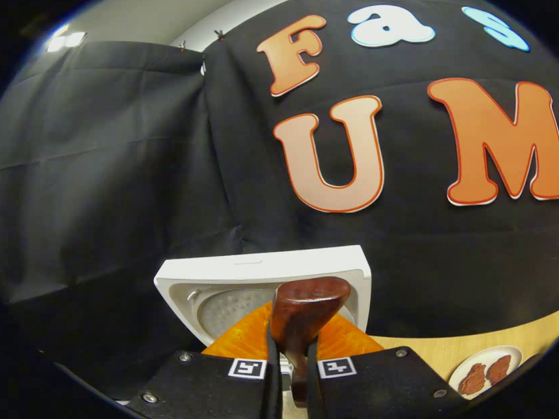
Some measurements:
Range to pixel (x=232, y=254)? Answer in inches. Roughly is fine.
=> 34
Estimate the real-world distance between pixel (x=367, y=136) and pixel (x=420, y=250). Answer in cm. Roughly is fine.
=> 35
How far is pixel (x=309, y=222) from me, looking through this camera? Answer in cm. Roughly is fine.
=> 63
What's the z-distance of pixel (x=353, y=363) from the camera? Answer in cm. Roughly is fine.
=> 6
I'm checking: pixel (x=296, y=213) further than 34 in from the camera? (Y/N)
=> N
